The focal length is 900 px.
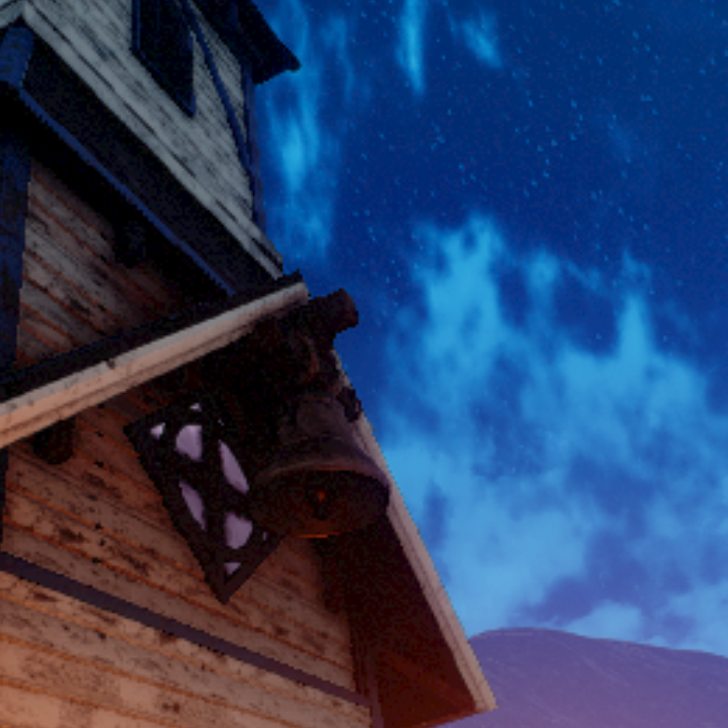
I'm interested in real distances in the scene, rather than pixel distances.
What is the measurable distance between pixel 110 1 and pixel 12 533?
6.20 metres

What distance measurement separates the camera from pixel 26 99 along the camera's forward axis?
20.2ft

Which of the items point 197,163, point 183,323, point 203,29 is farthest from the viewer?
point 203,29

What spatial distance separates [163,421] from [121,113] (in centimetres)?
319

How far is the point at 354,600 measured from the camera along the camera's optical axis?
7706 mm

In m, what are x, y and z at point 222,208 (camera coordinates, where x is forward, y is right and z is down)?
(9.53, -1.30, -1.42)

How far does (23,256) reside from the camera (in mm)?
5941

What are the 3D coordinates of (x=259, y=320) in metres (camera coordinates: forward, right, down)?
(6.50, -0.67, -0.23)

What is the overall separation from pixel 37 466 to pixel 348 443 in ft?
6.29

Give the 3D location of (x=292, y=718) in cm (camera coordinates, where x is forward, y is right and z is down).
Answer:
(618, -49, 254)

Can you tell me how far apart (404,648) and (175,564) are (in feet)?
8.61

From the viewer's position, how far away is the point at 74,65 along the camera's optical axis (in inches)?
315

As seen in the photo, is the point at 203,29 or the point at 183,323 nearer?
the point at 183,323

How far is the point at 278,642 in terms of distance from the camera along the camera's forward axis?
21.6ft

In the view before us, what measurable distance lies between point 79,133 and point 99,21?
2.70 m

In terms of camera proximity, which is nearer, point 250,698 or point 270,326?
point 250,698

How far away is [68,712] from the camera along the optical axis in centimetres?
452

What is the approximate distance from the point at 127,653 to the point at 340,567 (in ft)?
9.34

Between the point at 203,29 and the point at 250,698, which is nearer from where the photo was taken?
the point at 250,698

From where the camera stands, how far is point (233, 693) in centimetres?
573

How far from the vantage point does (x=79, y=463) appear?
555cm

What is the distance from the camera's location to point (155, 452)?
623cm

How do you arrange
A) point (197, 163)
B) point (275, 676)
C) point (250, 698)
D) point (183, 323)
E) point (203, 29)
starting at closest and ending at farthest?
point (183, 323) < point (250, 698) < point (275, 676) < point (197, 163) < point (203, 29)
